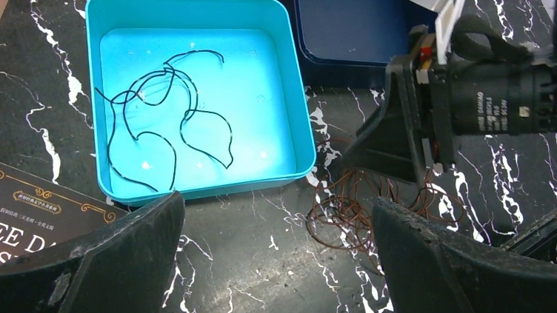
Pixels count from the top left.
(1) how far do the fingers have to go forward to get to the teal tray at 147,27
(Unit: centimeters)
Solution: Approximately 23.5 cm
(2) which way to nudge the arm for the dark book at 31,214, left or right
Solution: Left
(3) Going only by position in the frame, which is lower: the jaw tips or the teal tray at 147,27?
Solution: The jaw tips
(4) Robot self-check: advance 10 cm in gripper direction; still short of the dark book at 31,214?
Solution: No
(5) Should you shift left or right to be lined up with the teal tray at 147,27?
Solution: Left
